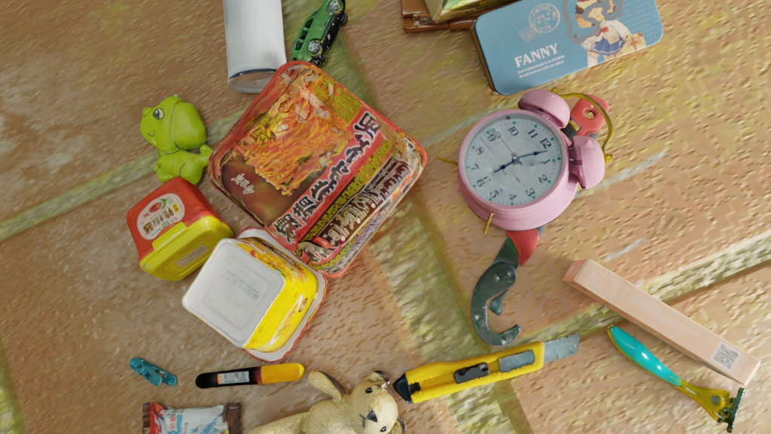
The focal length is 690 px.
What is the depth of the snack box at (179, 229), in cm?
73.0
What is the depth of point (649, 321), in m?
0.61
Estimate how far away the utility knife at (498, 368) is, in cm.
67.3
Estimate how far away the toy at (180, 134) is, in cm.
77.1
